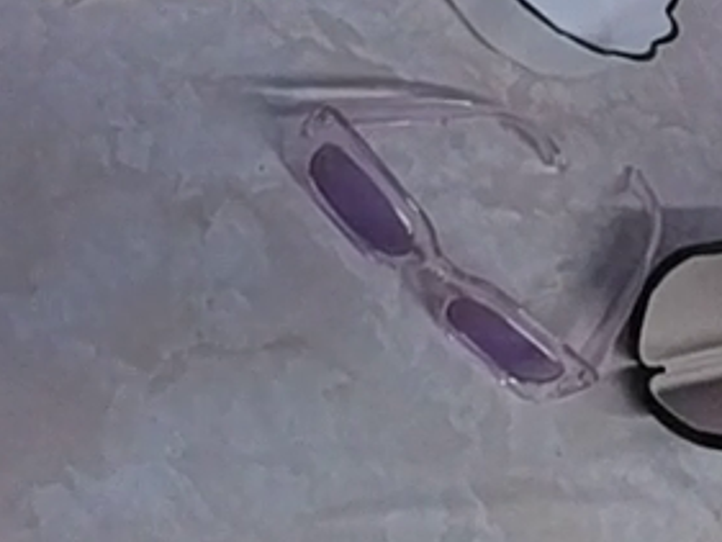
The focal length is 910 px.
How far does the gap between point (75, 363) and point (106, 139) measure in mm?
83

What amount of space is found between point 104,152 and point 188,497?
4.90 inches

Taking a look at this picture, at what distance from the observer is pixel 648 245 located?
43.3 cm

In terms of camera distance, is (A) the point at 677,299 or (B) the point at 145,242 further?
(A) the point at 677,299

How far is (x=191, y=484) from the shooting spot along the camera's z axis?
0.291 m

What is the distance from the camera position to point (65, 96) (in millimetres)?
318

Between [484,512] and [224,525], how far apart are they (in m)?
0.103

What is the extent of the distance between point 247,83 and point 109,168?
71 millimetres

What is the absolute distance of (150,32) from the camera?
344 millimetres

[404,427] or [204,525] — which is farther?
[404,427]

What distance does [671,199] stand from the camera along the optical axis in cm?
45.6

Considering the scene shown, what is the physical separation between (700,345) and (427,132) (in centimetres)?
16.8

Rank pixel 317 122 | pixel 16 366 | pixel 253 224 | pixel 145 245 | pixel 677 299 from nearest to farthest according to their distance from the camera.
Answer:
pixel 16 366, pixel 145 245, pixel 253 224, pixel 317 122, pixel 677 299

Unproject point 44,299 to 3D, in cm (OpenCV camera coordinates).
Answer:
(-10.5, 0.9, 29.0)

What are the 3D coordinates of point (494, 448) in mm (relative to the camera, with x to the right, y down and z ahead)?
(52, 70, 349)

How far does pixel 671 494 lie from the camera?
1.259 feet

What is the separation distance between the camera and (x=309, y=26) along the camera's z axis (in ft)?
1.251

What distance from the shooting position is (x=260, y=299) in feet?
1.074

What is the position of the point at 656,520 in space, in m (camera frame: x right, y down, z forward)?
(0.128, 0.110, 0.374)

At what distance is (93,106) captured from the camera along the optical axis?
0.322 m

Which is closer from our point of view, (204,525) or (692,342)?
(204,525)

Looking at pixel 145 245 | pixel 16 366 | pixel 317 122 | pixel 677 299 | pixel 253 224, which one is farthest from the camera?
pixel 677 299

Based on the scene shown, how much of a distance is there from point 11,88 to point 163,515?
0.519 feet
